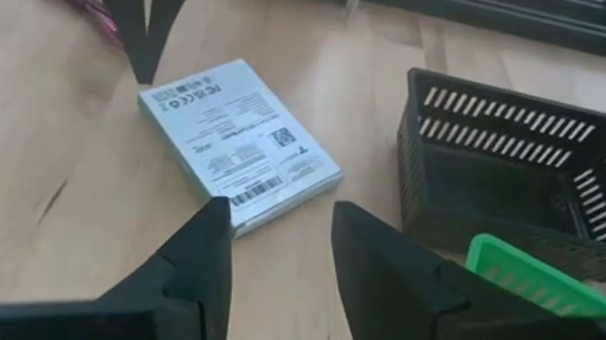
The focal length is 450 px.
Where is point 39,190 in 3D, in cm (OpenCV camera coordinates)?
(-15.1, 1.2, 24.4)

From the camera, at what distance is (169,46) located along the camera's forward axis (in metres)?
0.342

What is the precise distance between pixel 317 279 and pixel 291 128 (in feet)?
0.325

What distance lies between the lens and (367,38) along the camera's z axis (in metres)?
0.413

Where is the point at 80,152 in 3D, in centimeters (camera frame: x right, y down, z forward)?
(-13.8, -1.1, 26.5)

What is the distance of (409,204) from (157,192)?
148 millimetres

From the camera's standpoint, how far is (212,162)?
10.53 inches

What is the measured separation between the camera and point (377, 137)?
0.339 m

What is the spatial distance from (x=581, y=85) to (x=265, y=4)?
299mm

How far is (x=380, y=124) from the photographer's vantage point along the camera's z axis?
0.348m

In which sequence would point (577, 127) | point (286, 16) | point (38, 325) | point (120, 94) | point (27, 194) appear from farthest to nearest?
point (286, 16)
point (577, 127)
point (120, 94)
point (27, 194)
point (38, 325)

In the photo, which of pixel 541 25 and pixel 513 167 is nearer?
pixel 513 167

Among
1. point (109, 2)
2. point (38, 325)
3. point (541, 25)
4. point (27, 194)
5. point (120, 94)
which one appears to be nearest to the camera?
point (38, 325)

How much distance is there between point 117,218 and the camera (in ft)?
0.810

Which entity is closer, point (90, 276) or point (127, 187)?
point (90, 276)

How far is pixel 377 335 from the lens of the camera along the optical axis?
3.34 inches

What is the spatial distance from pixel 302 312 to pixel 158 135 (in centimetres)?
14.3

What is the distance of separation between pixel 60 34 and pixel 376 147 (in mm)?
252

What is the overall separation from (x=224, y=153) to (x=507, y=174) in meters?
0.208

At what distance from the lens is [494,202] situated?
0.327m

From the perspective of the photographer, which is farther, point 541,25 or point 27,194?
point 541,25

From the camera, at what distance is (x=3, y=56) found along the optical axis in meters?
0.296

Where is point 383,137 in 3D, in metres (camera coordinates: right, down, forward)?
(0.057, -0.024, 0.341)
